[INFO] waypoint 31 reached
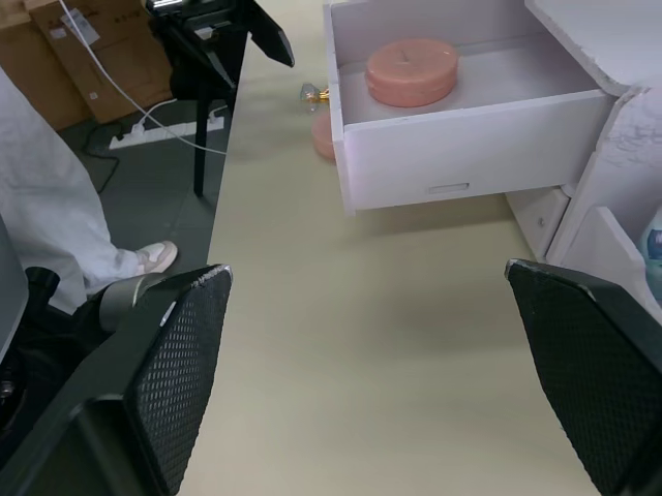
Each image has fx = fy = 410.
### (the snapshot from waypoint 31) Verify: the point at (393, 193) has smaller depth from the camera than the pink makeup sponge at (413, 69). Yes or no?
Yes

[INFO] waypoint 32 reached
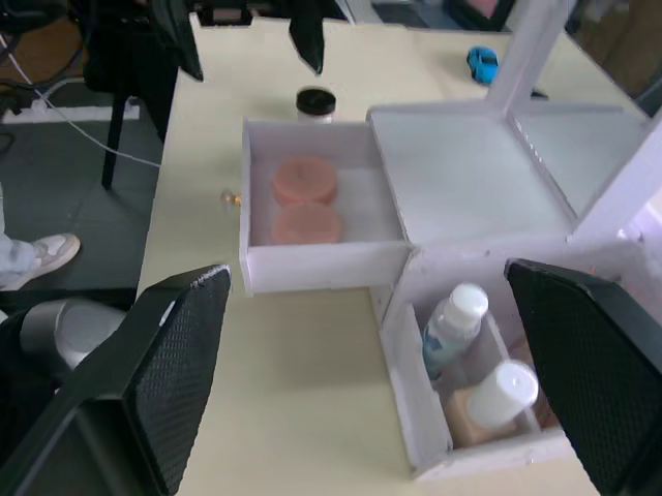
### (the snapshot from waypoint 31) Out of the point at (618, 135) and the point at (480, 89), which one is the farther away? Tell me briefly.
The point at (480, 89) is deeper.

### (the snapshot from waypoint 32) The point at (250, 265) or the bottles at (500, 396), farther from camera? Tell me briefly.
The point at (250, 265) is deeper.

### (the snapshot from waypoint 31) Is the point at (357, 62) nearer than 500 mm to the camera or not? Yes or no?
Yes

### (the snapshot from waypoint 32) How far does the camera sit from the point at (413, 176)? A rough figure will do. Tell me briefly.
The camera is 308 mm from the point at (413, 176).

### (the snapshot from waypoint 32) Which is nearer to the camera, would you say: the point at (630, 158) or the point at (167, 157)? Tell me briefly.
The point at (630, 158) sits closer.

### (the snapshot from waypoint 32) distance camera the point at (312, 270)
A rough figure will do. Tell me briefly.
Roughly 283 mm.

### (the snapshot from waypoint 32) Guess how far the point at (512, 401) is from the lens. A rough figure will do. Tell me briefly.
That's 212 mm.

